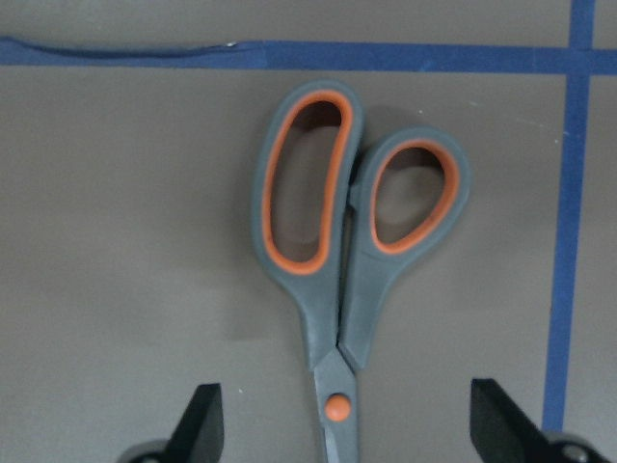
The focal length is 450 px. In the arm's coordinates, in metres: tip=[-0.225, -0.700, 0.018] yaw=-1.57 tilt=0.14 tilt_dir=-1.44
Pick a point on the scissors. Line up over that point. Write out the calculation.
Scissors: pixel (339, 323)
Spot straight below the gripper: (338, 383)
Error right in the image ≈ 0.001 m
Error up in the image ≈ 0.023 m
Image right, in the arm's axes = (cos(yaw), sin(yaw)) = (cos(-1.57), sin(-1.57)) = (0.001, -1.000)
Image up, in the arm's axes = (-sin(yaw), cos(yaw)) = (1.000, 0.001)
Move = error right × image right + error up × image up = 0.001 × (0.001, -1.000) + 0.023 × (1.000, 0.001) = (0.023, -0.001) m
New position = tip + move = (-0.225, -0.700) + (0.023, -0.001) = (-0.202, -0.701) m
Distance to move = √(0.023² + (-0.001)²) = 0.023 m
Lined up before moving (within 0.02 m)? 0.023 ≥ 0.02, so no
